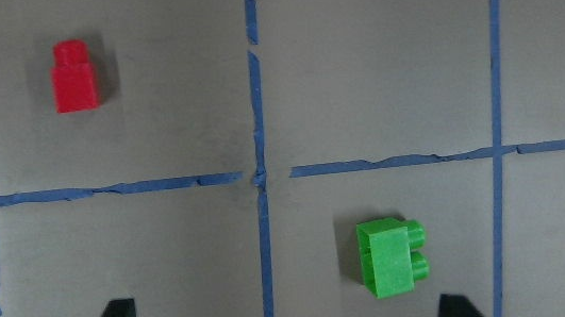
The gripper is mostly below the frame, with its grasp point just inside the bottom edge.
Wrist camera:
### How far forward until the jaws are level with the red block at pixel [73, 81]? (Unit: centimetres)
23.8 centimetres

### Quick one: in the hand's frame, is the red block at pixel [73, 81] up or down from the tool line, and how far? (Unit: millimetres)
up 73 millimetres

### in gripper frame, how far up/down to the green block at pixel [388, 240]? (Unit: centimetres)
down 7.0 centimetres

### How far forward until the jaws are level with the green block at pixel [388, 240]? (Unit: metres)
0.280 metres

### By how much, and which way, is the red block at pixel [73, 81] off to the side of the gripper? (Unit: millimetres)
left 152 millimetres

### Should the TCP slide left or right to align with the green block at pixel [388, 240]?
right

